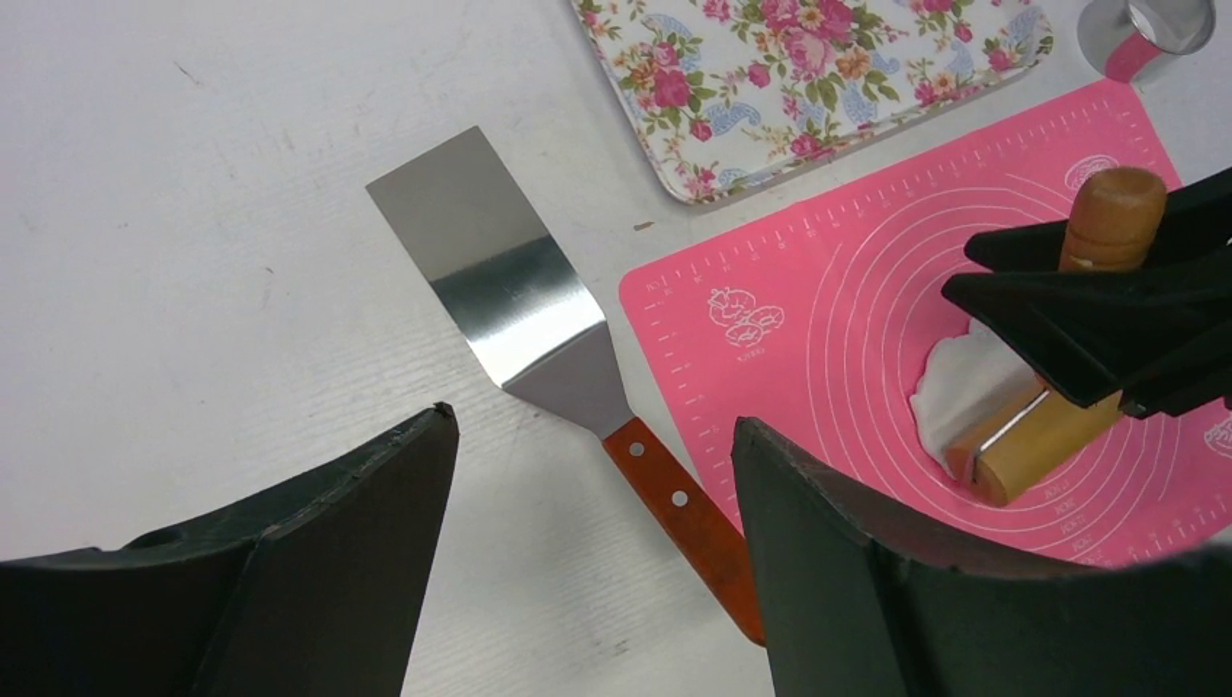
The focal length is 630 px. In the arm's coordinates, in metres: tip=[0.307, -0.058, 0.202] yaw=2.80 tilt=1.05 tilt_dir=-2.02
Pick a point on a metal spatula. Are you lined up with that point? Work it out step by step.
Metal spatula: at (459, 214)
Where the gripper would land if lowered vertically: (540, 440)
Error right in the picture ≈ -0.048 m
Error up in the picture ≈ 0.122 m
Picture right, in the arm's axes = (cos(yaw), sin(yaw)) = (cos(2.80), sin(2.80)) = (-0.942, 0.335)
Picture up, in the arm's axes = (-sin(yaw), cos(yaw)) = (-0.335, -0.942)
Move = error right × picture right + error up × picture up = -0.048 × (-0.942, 0.335) + 0.122 × (-0.335, -0.942) = (0.004, -0.131) m
New position = tip + move = (0.307, -0.058) + (0.004, -0.131) = (0.311, -0.189) m
Length of the move = √(0.004² + (-0.131)²) = 0.131 m
Lined up (within 0.02 m)? 0.131 ≥ 0.02, so no
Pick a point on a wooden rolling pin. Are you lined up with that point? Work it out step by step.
Wooden rolling pin: at (1016, 446)
Where the gripper would land if lowered vertically: (540, 440)
Error right in the picture ≈ 0.245 m
Error up in the picture ≈ -0.001 m
Picture right, in the arm's axes = (cos(yaw), sin(yaw)) = (cos(2.80), sin(2.80)) = (-0.942, 0.335)
Picture up, in the arm's axes = (-sin(yaw), cos(yaw)) = (-0.335, -0.942)
Move = error right × picture right + error up × picture up = 0.245 × (-0.942, 0.335) + (-0.001) × (-0.335, -0.942) = (-0.230, 0.083) m
New position = tip + move = (0.307, -0.058) + (-0.230, 0.083) = (0.077, 0.025) m
Length of the move = √((-0.230)² + 0.083²) = 0.245 m
Lined up (within 0.02 m)? 0.245 ≥ 0.02, so no
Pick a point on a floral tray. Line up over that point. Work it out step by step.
Floral tray: at (759, 83)
Where the gripper would land if lowered vertically: (540, 440)
Error right in the picture ≈ 0.126 m
Error up in the picture ≈ 0.217 m
Picture right, in the arm's axes = (cos(yaw), sin(yaw)) = (cos(2.80), sin(2.80)) = (-0.942, 0.335)
Picture up, in the arm's axes = (-sin(yaw), cos(yaw)) = (-0.335, -0.942)
Move = error right × picture right + error up × picture up = 0.126 × (-0.942, 0.335) + 0.217 × (-0.335, -0.942) = (-0.191, -0.162) m
New position = tip + move = (0.307, -0.058) + (-0.191, -0.162) = (0.116, -0.220) m
Length of the move = √((-0.191)² + (-0.162)²) = 0.250 m
Already lined up (within 0.02 m)? 0.250 ≥ 0.02, so no
